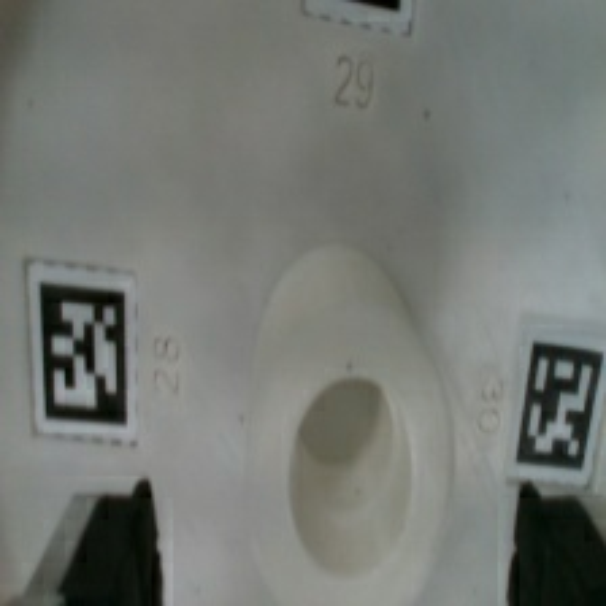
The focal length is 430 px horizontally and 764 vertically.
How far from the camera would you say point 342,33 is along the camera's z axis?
0.325ft

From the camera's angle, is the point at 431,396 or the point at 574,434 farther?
the point at 574,434

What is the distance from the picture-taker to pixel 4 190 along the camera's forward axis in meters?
0.100

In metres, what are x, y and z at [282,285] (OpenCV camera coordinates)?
(-0.006, -0.002, 0.106)

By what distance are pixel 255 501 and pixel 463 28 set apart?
7.7cm

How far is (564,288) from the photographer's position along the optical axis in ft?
0.371

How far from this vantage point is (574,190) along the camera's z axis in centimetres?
10.9

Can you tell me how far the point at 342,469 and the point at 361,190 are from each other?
4.1 centimetres

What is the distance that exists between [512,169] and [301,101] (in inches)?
2.11

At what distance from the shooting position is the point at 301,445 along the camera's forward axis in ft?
0.366

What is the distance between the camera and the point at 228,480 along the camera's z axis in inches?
4.52

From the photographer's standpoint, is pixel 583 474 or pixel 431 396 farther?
pixel 583 474

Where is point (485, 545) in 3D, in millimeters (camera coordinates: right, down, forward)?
(51, 40, 124)

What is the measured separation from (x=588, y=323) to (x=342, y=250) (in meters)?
0.068

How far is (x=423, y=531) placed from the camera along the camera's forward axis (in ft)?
0.300

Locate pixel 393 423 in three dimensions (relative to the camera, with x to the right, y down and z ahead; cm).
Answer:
(1.9, 1.6, 9.6)

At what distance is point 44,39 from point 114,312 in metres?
0.038

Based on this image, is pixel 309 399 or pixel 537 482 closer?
pixel 309 399

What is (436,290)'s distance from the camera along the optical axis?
0.363 feet

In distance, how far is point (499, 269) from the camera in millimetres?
111
